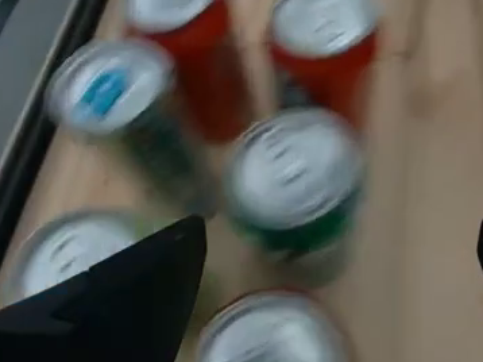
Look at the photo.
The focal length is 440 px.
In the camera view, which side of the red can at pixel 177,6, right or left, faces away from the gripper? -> left
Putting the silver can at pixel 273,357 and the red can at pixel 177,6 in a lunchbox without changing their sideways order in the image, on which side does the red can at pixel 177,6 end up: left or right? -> left
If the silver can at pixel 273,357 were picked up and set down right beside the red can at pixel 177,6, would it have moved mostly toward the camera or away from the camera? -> away from the camera
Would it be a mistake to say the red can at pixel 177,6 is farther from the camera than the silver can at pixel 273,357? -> no
